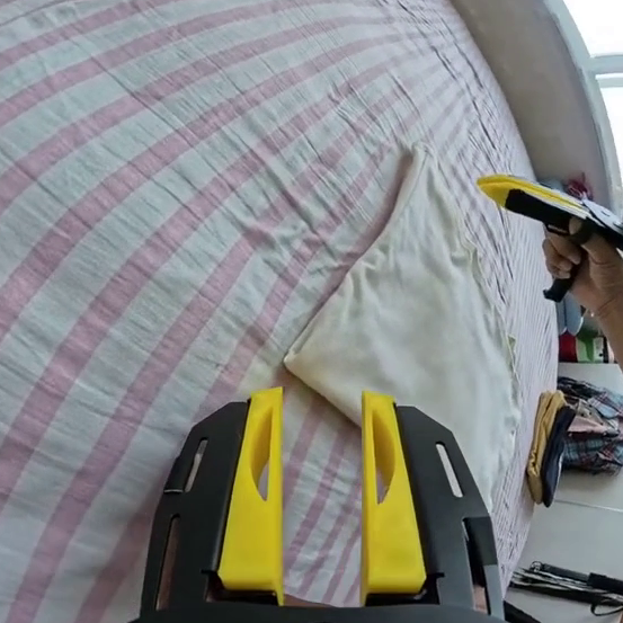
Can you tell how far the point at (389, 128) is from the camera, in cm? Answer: About 28.6 centimetres.
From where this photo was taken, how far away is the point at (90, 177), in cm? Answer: Roughly 11.1 centimetres.
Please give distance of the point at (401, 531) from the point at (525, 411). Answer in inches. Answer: About 29.9 inches.
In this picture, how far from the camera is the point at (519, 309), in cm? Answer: That's 57.0 centimetres.
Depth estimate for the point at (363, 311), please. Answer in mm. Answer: Close to 202 millimetres.
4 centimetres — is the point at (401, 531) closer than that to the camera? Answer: No
